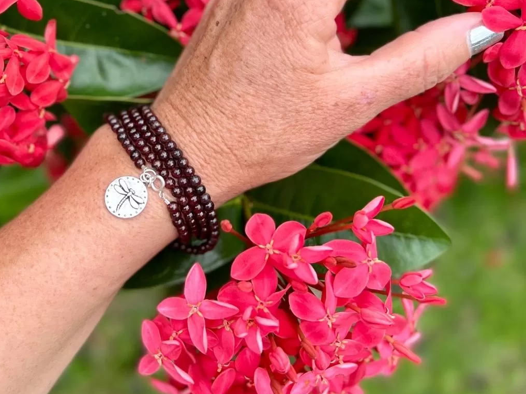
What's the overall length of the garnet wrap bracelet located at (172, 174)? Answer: 6.2 centimeters.
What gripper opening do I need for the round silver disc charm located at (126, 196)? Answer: 1.7 centimeters.
